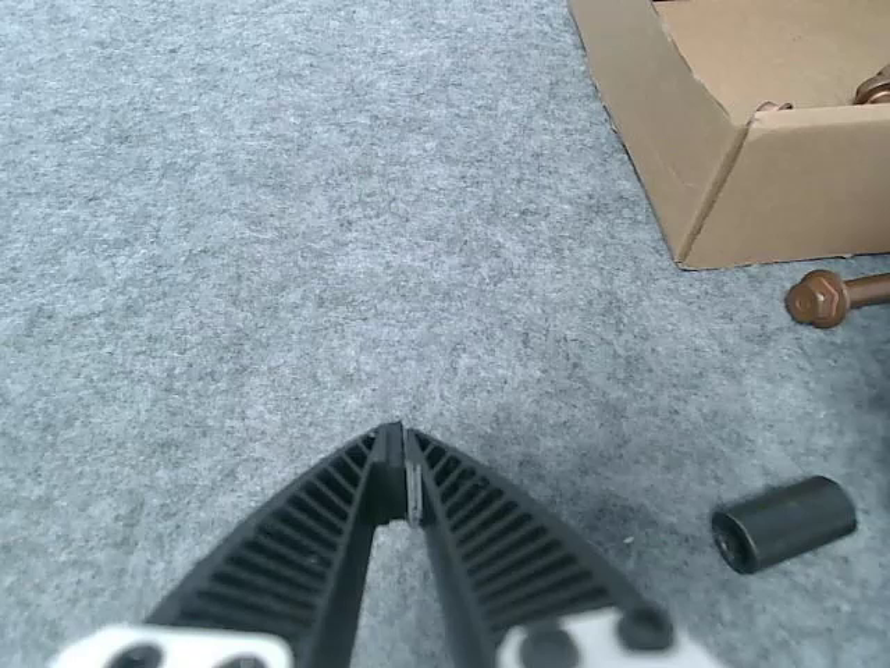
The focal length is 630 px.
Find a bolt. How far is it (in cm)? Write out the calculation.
Position in the image: (835, 295)
Opposite edges: (837, 274), (837, 324)
Apparent span = 324 - 274 = 50 px
Real span ≈ 1.7 cm
Depth = focal length * real span / apparent span = 630 * 1.7 / 50 = 21.4 cm
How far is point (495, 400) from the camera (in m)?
0.209
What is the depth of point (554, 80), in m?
0.306
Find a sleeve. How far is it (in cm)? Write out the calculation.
Position in the image: (786, 522)
Opposite edges: (717, 547), (850, 497)
Apparent span = sqrt((850 - 717)^2 + (547 - 497)^2) = 142 px
Real span ≈ 3.8 cm
Depth = focal length * real span / apparent span = 630 * 3.8 / 142 = 16.9 cm
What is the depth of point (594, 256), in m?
0.245
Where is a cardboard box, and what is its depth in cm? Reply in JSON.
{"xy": [723, 139], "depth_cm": 19.8}
